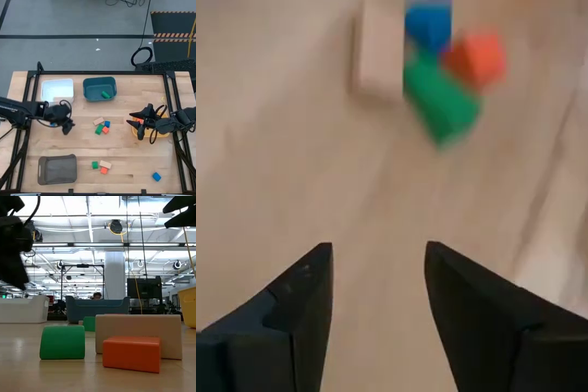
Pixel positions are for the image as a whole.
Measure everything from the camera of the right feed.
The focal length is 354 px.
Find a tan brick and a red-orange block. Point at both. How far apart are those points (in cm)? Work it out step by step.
Tan brick: pixel (379, 60), depth: about 20.5 cm
Red-orange block: pixel (478, 57), depth: about 21.7 cm
Gap across the image: about 6.3 cm
Depth gap = 21.7 - 20.5 = 1.2 cm
Total distance = sqrt(gap across the image^2 + depth gap^2) = sqrt(6.3^2 + 1.2^2) = 6.4 cm
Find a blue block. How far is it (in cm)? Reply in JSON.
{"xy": [428, 22], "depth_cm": 22.6}
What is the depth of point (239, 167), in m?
0.175
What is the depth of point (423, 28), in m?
0.228
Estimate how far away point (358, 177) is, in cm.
19.9
